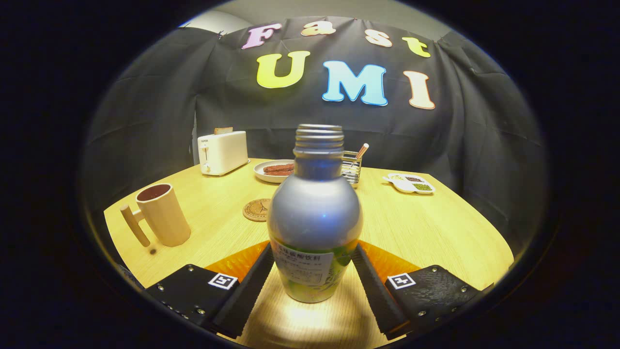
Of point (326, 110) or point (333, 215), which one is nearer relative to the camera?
point (333, 215)

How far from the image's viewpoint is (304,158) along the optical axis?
0.086 metres

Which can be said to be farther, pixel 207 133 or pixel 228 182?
pixel 207 133

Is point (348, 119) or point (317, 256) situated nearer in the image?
point (317, 256)

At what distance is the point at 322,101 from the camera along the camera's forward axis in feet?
2.363

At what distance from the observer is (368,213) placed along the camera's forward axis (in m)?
0.321

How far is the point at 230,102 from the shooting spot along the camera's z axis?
0.820 metres

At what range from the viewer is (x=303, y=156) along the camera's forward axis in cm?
8.5

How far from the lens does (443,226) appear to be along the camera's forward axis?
246 millimetres

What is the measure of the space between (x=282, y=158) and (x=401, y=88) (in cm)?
80.3

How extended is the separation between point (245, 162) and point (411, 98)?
927 mm

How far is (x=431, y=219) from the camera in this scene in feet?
0.906

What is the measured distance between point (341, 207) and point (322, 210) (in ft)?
0.035

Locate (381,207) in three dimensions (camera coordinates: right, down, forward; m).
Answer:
(0.155, 0.071, 0.340)

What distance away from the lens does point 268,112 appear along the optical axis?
798mm

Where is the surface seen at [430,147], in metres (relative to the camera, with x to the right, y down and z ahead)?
(0.620, -0.205, 0.665)

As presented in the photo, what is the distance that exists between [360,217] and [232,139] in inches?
25.23

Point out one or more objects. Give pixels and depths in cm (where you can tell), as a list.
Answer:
- cup (163, 214)
- coaster (256, 210): 32.3 cm
- toaster (223, 152): 52.9 cm
- bottle (314, 214): 8.1 cm
- worktop (436, 227): 24.7 cm
